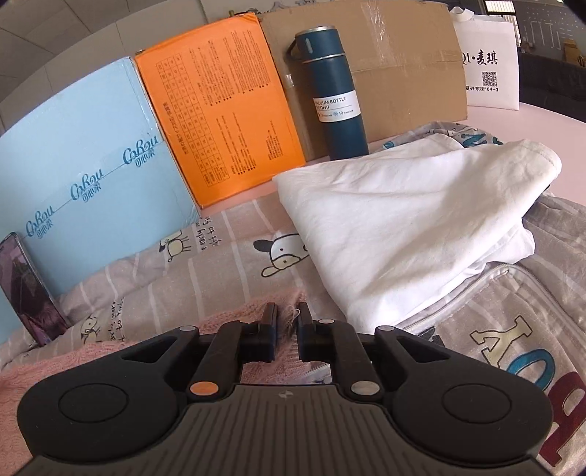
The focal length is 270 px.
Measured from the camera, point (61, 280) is 292 mm away.
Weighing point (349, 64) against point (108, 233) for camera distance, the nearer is point (108, 233).
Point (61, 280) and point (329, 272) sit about 365 mm from each other.
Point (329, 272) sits 186 mm from the camera.
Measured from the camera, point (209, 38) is 315 mm away.
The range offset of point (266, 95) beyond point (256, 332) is 286 mm.
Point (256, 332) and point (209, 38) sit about 418 mm from each other.
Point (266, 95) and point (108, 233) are 314 mm apart.
